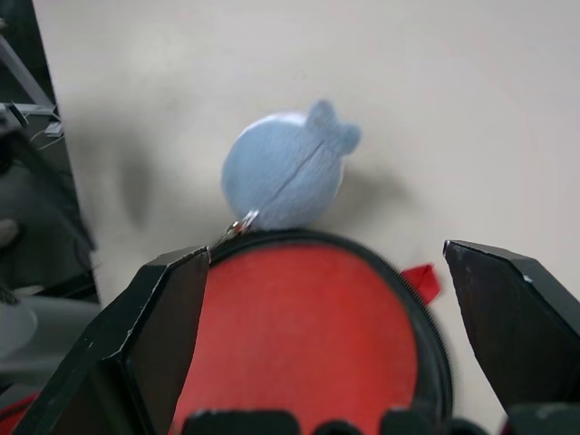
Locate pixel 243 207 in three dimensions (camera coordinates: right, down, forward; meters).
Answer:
(-0.026, -0.006, 0.226)

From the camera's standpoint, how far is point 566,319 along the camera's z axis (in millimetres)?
61

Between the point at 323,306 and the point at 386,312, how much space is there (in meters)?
0.036

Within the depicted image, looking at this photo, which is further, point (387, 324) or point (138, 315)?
point (387, 324)

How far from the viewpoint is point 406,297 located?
212mm

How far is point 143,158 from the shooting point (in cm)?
28.6

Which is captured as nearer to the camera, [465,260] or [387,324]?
[465,260]

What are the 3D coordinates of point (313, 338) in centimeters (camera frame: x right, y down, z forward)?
(1.6, 6.9, 20.5)

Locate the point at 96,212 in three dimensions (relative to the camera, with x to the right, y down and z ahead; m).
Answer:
(-0.140, -0.004, 0.264)

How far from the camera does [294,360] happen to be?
200 millimetres

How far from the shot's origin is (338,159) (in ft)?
0.703

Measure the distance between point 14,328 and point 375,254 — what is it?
361 millimetres

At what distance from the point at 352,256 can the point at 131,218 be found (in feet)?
0.518

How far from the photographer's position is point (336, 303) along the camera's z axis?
0.695 ft

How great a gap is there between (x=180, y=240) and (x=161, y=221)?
2.2cm

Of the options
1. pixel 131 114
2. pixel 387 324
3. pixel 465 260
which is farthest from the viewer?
pixel 131 114

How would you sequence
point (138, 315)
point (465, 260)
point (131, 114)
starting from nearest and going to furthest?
point (138, 315), point (465, 260), point (131, 114)

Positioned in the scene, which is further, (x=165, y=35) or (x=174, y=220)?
(x=165, y=35)

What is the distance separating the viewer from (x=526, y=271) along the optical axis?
0.238 ft

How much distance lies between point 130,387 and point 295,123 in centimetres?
17.3

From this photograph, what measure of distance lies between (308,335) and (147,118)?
0.750 ft

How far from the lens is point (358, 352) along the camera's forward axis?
200 mm

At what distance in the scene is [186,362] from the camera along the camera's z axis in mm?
84
